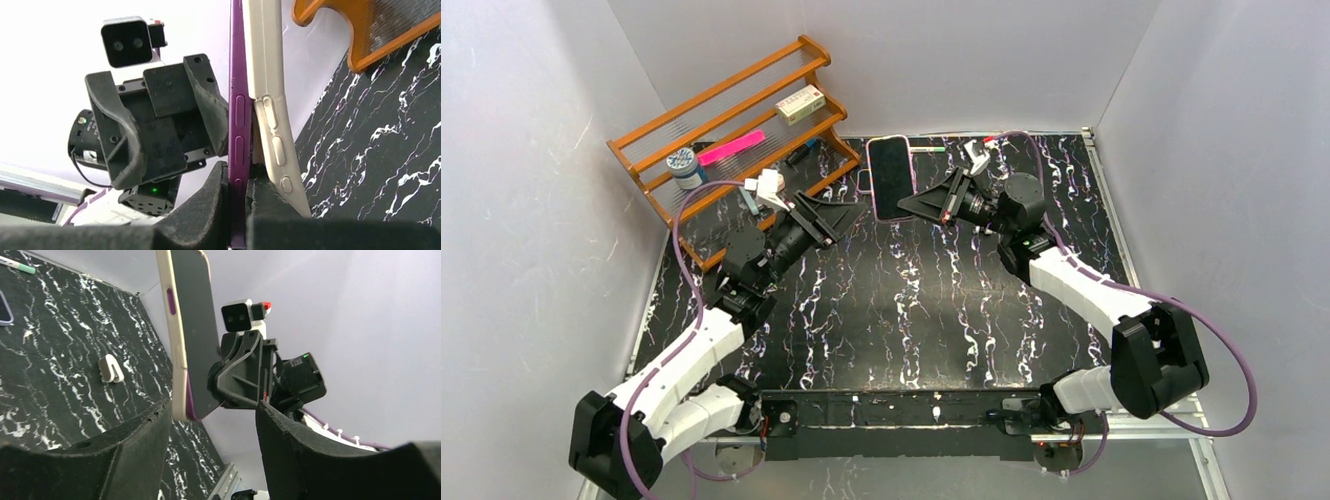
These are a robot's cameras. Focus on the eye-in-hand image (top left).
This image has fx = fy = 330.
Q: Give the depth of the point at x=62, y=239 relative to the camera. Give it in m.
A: ~0.034 m.
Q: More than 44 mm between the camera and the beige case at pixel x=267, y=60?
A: Yes.
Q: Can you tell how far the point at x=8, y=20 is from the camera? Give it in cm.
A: ~68.1 cm.
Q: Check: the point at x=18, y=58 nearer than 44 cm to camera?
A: No.
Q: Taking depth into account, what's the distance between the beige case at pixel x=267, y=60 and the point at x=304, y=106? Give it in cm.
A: ~70.3 cm.
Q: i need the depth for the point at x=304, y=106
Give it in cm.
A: ~77.3 cm.
